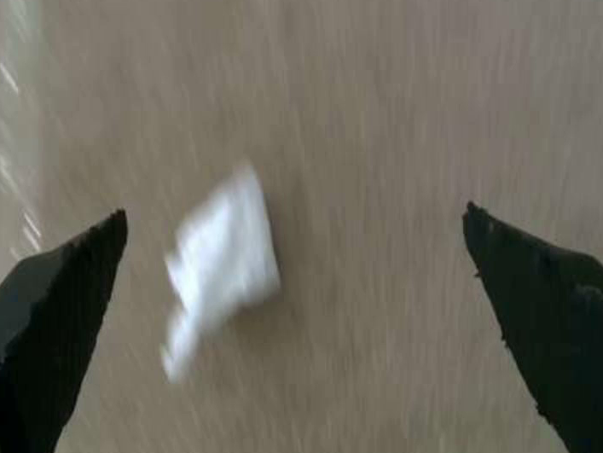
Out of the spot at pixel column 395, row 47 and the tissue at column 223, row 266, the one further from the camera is the spot at pixel column 395, row 47.
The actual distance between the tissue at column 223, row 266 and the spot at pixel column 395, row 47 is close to 17.6 cm.
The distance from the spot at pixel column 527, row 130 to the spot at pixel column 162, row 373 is 27.1 cm.
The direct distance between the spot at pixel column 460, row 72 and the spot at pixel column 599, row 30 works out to 9.8 cm.
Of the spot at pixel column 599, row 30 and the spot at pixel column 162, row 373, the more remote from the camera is the spot at pixel column 599, row 30.
